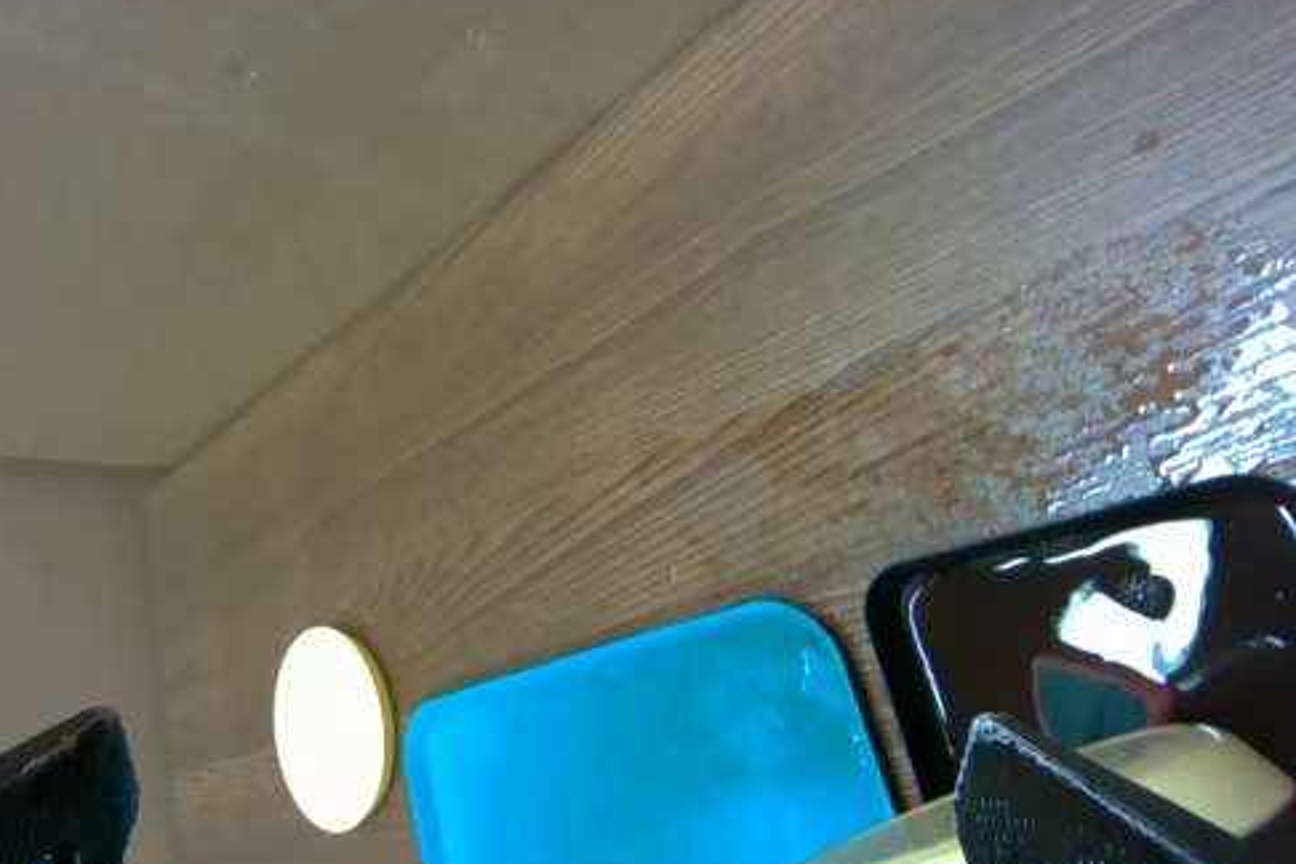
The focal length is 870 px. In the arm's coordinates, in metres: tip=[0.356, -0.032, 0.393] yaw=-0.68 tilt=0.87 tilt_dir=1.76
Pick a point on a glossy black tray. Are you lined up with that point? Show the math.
Glossy black tray: at (1044, 633)
Where the gripper would land if it went straight down: (1143, 577)
Gap right in the picture ≈ -0.042 m
Gap up in the picture ≈ -0.029 m
Picture right, in the arm's axes = (cos(yaw), sin(yaw)) = (cos(-0.68), sin(-0.68)) = (0.778, -0.629)
Picture up, in the arm's axes = (-sin(yaw), cos(yaw)) = (0.629, 0.778)
Move = gap right × picture right + gap up × picture up = -0.042 × (0.778, -0.629) + (-0.029) × (0.629, 0.778) = (-0.051, 0.004) m
New position = tip + move = (0.356, -0.032) + (-0.051, 0.004) = (0.305, -0.028) m
Distance to move = √((-0.051)² + 0.004²) = 0.051 m
Lined up (within 0.02 m)? 0.051 ≥ 0.02, so no
